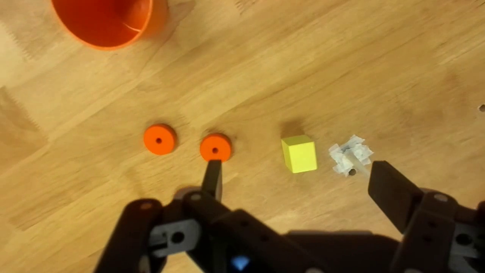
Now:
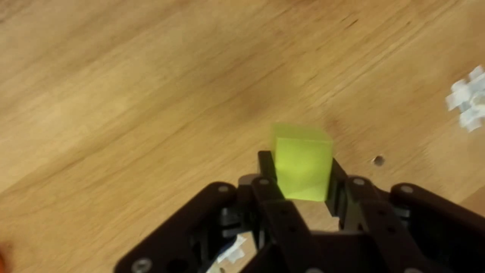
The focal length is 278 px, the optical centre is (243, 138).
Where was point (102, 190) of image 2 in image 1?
[290, 110]
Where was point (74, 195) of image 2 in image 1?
[274, 111]
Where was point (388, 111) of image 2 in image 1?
out of view
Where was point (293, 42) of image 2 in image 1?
[434, 16]
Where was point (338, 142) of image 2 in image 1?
[453, 91]
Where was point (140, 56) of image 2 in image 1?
[328, 25]
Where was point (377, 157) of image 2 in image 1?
[482, 105]
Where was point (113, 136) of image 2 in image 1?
[303, 76]
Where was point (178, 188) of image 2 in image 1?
[335, 113]
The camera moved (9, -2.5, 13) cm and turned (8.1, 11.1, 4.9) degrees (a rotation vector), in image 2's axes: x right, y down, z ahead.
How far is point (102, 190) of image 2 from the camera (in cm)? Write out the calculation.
In image 1: (290, 110)
Lens distortion: small
With the camera's turn undone = (290, 110) rotated by (-8.1, -11.1, -4.9) degrees = (235, 148)
Parallax in x = 235 − 102 = 133 px
Pixels from centre = 235 − 243 = -8 px
Depth = (focal length × move right − pixels from centre × move ahead) / parallax = (278 × 9 − (-8) × 13) / 133 = (2502 − (-104)) / 133 = 2606 / 133 = 19.6 cm
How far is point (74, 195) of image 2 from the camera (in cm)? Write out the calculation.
In image 1: (274, 111)
Lens distortion: small
With the camera's turn undone = (274, 111) rotated by (-8.1, -11.1, -4.9) degrees = (219, 150)
Parallax in x = 219 − 74 = 145 px
Pixels from centre = 219 − 243 = -24 px
Depth = (focal length × move right − pixels from centre × move ahead) / parallax = (278 × 9 − (-24) × 13) / 145 = (2502 − (-312)) / 145 = 2814 / 145 = 19.4 cm
